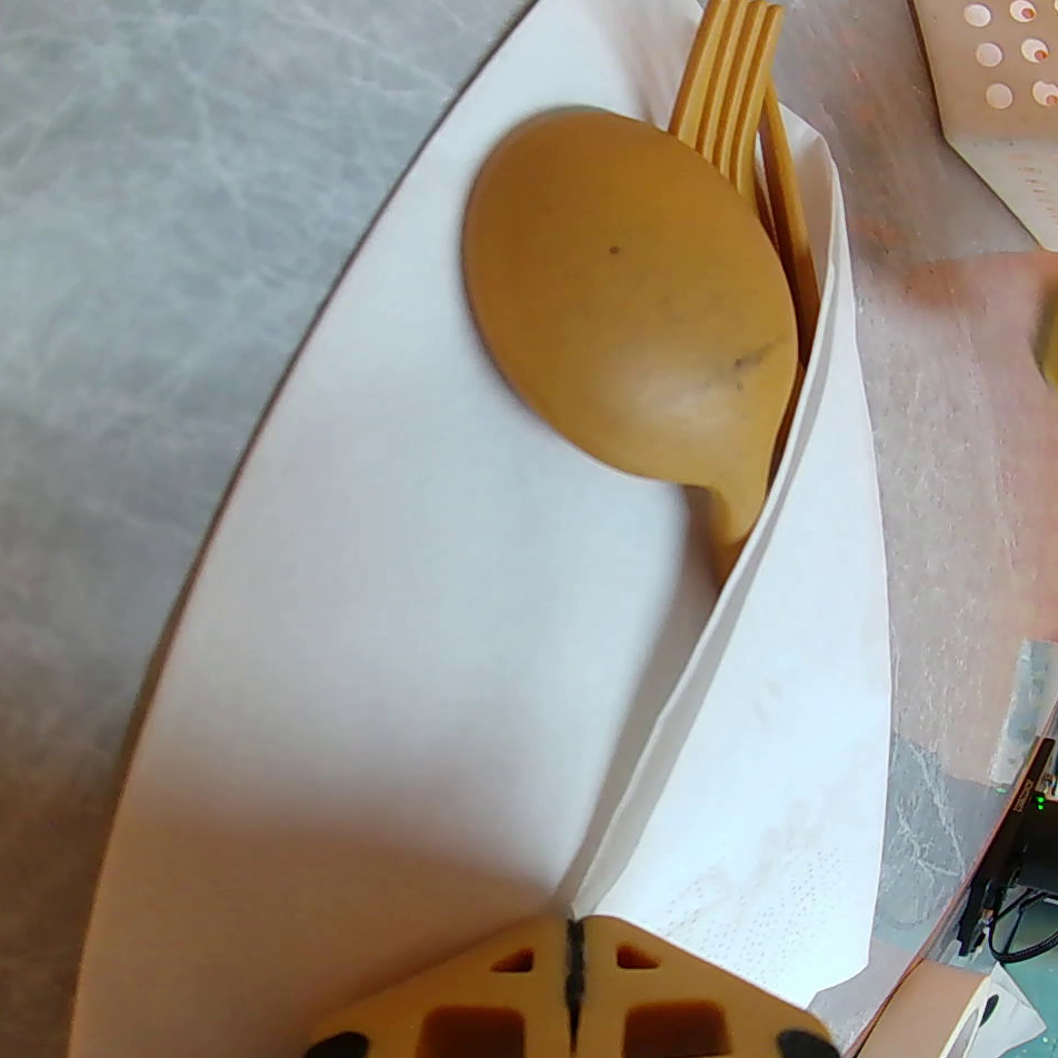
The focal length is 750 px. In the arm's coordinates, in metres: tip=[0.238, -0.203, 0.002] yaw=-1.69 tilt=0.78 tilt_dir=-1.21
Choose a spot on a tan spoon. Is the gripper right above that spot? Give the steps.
Tan spoon: at (628, 288)
Spot straight below the gripper: (510, 905)
Gap right in the picture ~ 0.000 m
Gap up in the picture ~ 0.075 m
Picture right, in the arm's axes = (cos(yaw), sin(yaw)) = (cos(-1.69), sin(-1.69)) = (-0.119, -0.993)
Picture up, in the arm's axes = (-sin(yaw), cos(yaw)) = (0.993, -0.119)
Move = gap right * picture right + gap up * picture up = 0.000 * (-0.119, -0.993) + 0.075 * (0.993, -0.119) = (0.074, -0.009) m
Target = tip + move = (0.238, -0.203) + (0.074, -0.009) = (0.312, -0.212) m
Distance to move = sqrt(0.074**2 + (-0.009)**2) = 0.075 m
Lined up (within 0.02 m)? 0.075 >= 0.02, so no
